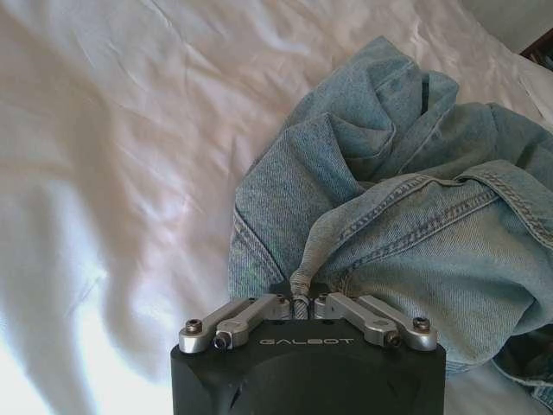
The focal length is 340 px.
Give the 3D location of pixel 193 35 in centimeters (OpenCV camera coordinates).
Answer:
(-8.1, -16.9, 32.6)

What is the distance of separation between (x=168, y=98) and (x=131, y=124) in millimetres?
45

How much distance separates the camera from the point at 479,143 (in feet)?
1.254

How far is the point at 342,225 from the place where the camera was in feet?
0.790

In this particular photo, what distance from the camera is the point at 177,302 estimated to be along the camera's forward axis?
0.220m

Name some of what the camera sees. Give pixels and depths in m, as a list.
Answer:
- denim (406, 233): 0.235 m

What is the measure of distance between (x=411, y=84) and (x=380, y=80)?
0.139ft

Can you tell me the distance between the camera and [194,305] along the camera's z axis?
8.84 inches

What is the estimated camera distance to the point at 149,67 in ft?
0.932

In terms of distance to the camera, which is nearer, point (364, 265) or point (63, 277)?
point (63, 277)

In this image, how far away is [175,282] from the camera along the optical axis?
22.4cm

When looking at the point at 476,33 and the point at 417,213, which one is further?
the point at 476,33

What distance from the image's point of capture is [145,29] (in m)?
0.293

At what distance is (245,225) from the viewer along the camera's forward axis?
9.96 inches

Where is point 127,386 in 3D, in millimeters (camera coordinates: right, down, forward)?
(-85, 99, 191)

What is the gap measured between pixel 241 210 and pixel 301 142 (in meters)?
0.076

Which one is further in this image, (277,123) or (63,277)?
(277,123)

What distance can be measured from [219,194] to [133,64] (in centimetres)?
12.8
